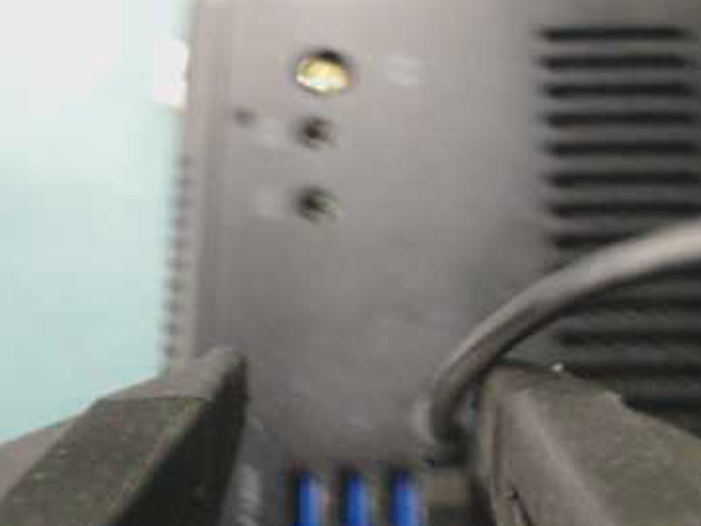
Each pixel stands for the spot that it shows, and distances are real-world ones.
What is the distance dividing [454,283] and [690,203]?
0.151 ft

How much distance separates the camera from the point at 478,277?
0.23 meters

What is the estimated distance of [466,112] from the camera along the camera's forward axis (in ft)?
0.81

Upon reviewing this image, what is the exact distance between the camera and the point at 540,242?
233 millimetres

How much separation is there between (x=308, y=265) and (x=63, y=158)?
241 mm

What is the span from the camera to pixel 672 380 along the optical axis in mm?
224

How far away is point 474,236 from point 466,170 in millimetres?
14

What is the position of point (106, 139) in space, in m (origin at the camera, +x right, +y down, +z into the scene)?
(-0.087, -0.044, 0.455)

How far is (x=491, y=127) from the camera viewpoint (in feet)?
0.80

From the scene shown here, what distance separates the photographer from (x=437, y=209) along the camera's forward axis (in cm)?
23.8

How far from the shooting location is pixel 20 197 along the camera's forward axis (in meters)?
0.45

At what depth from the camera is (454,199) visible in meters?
0.24

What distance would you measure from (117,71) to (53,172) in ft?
0.15

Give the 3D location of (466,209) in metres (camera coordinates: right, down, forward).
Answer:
(0.022, -0.010, 0.237)

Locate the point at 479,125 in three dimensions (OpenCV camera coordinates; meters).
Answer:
(0.025, -0.026, 0.244)

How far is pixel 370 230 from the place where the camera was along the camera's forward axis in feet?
0.78
